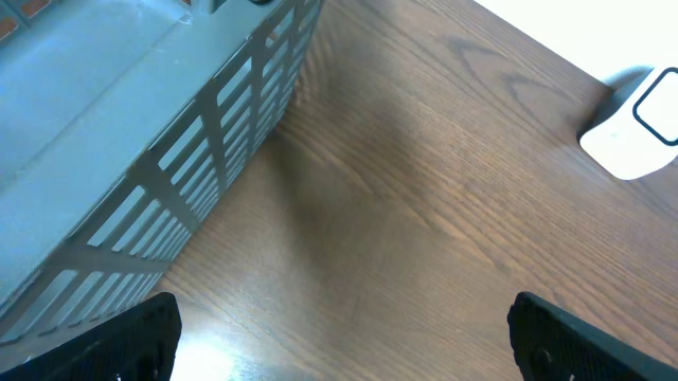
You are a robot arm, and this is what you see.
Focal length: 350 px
Measured in 3D, the distance from the point at (13, 97) to the point at (471, 132) is 486 millimetres.
Measured in 3D, the distance from the point at (499, 111) to the point at (443, 272) is 233 millimetres.
Measured in 3D, the distance from the point at (238, 344) to the point at (249, 65) is 249 millimetres.
The point at (238, 344) has a depth from the camera of 316 millimetres.
The point at (443, 272) and the point at (249, 65) differ in depth, and the closer of them is the point at (249, 65).
The distance between the camera and the point at (13, 97) comes out to 315 millimetres.
In this photo, of the point at (499, 111) and the point at (487, 309), the one closer to the camera is the point at (487, 309).
